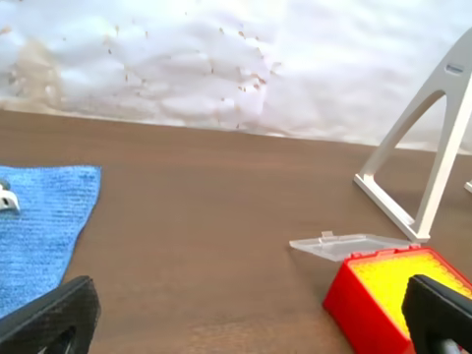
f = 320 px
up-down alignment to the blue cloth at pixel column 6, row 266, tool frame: down by 11.4 centimeters
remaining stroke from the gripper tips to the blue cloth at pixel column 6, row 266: 12.4 centimeters
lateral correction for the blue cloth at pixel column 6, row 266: left
